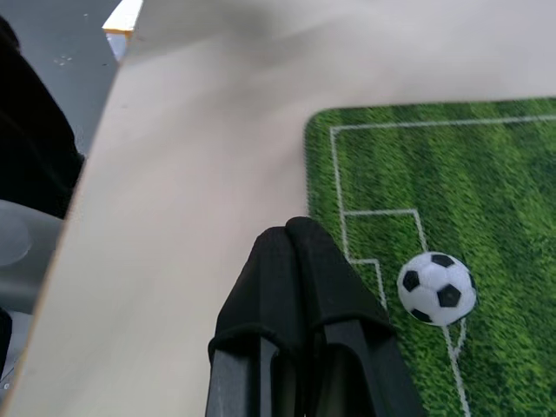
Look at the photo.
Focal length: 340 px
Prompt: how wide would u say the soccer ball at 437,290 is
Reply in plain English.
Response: The physical width of the soccer ball at 437,290 comes out to 1.0 in.

